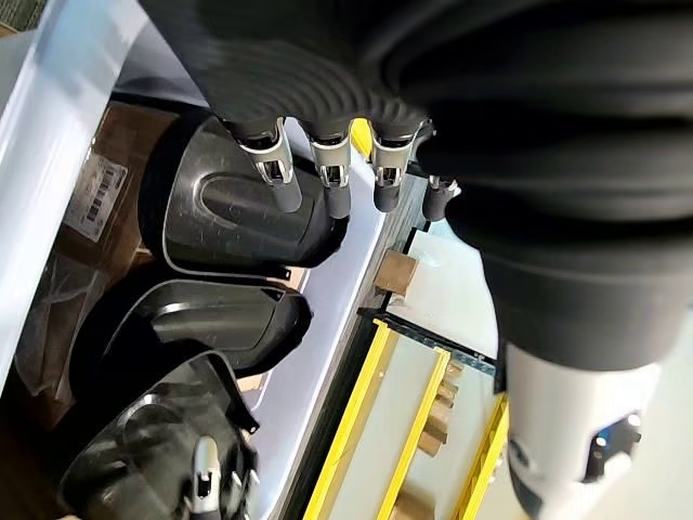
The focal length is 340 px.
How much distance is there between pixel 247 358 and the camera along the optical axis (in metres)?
0.41

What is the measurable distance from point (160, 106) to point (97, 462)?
0.947 ft

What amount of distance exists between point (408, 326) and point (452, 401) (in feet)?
1.08

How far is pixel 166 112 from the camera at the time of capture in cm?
27.2

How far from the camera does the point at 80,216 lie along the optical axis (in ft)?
0.97

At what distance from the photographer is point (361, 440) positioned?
4.595 feet

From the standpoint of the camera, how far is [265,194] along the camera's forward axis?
14.42 inches

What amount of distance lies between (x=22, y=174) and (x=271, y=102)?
0.13 meters

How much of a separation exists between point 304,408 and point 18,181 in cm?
42.3

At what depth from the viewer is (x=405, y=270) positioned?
1474mm

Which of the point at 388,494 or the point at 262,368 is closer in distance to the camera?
the point at 262,368

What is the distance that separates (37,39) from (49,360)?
0.25 m

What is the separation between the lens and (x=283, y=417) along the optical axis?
494 millimetres

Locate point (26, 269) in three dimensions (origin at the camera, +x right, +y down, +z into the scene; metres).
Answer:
(-0.144, -0.005, 0.148)

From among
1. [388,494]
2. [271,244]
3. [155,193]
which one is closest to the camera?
[155,193]

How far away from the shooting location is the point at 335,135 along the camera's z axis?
12.7 cm

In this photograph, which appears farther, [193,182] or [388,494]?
[388,494]

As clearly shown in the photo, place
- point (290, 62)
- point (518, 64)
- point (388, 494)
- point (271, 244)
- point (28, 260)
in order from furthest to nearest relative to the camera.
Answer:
point (388, 494) → point (271, 244) → point (28, 260) → point (290, 62) → point (518, 64)

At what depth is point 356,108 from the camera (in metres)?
0.09

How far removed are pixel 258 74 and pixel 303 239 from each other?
1.208 ft

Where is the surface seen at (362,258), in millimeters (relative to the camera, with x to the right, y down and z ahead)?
(11, -30, 482)

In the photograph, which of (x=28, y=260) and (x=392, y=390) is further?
(x=392, y=390)

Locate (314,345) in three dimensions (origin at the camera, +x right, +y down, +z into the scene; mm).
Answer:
(-58, 95, 492)
